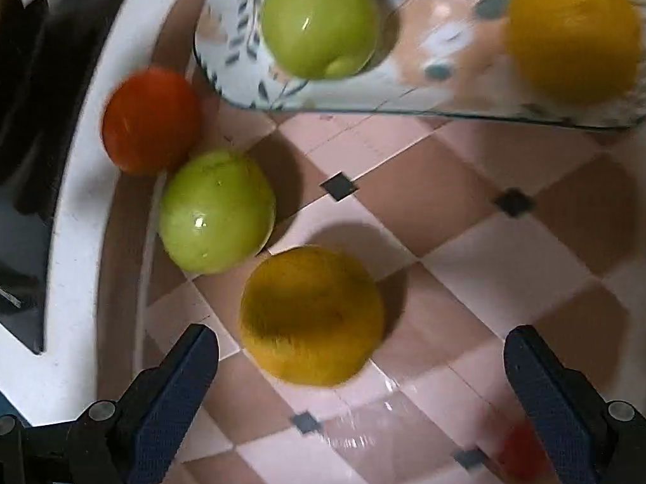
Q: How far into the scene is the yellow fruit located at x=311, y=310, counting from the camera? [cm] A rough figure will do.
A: Around 14 cm.
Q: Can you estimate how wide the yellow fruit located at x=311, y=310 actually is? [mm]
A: Best guess: 56 mm.
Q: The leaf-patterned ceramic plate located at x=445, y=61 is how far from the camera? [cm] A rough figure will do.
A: 18 cm, roughly.
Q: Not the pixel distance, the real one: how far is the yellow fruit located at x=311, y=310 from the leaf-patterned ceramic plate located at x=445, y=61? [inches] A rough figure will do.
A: The distance is about 5 in.
